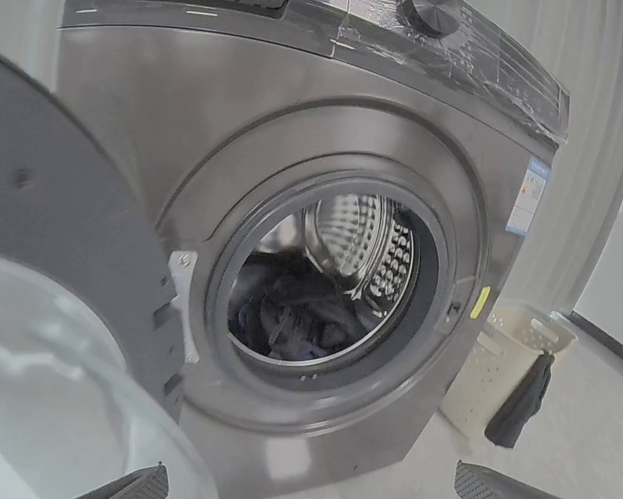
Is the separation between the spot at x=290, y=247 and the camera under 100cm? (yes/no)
Yes
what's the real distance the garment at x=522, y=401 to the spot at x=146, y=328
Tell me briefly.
I get 82.3cm.
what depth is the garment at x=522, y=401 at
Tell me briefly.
Maybe 60.4cm.
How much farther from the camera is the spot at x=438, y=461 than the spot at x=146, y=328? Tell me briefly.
Around 44.3cm deeper.
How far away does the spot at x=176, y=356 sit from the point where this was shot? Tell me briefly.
24.5cm from the camera.
